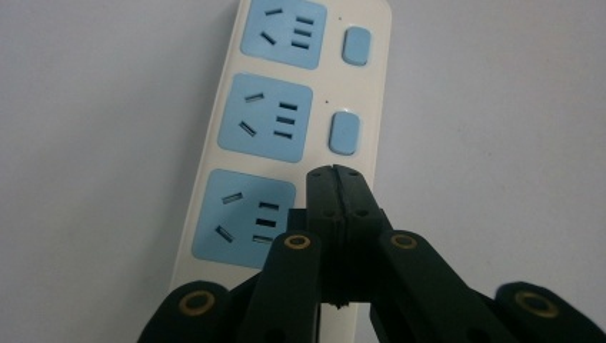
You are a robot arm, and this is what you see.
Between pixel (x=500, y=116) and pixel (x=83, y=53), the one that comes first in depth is pixel (x=83, y=53).
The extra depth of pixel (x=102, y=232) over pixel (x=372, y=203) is 5 centimetres.
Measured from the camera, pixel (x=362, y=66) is 14 centimetres away.
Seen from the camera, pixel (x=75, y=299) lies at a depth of 13 centimetres.
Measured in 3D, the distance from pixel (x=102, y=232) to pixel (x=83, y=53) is 9 centimetres.
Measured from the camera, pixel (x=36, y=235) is 13 centimetres away.
